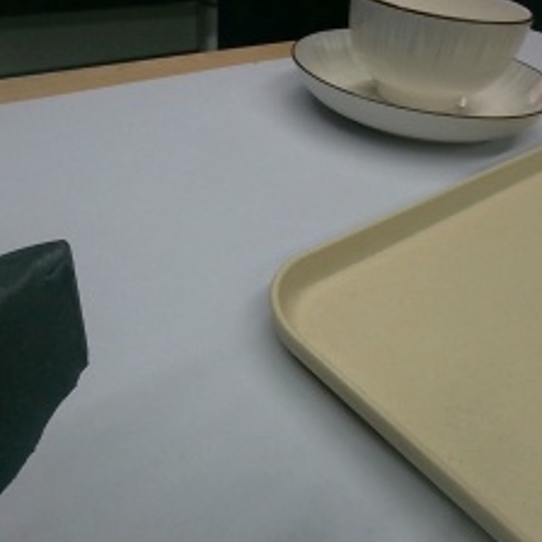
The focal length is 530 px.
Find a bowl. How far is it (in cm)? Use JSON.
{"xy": [436, 42], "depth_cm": 29.9}
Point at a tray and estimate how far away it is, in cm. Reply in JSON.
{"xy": [434, 308], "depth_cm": 20.4}
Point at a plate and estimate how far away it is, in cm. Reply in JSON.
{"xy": [516, 100], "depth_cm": 37.0}
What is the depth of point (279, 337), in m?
0.185
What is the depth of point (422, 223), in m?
0.247
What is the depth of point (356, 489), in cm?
14.3
